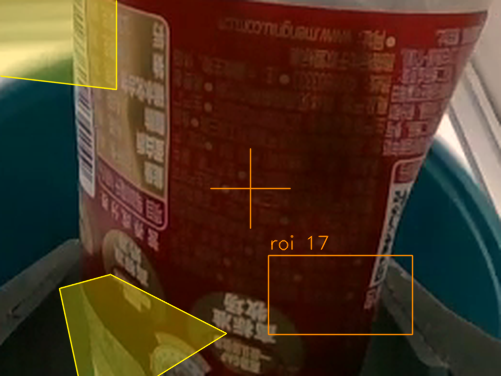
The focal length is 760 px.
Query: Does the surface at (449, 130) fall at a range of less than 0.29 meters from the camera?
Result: No
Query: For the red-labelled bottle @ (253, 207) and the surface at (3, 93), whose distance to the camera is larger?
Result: The surface at (3, 93)
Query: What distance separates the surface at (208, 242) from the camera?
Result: 0.104 meters
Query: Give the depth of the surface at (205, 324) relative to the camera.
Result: 0.113 meters
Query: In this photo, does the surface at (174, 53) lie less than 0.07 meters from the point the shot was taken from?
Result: No
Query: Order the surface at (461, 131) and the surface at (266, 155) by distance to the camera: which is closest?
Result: The surface at (266, 155)
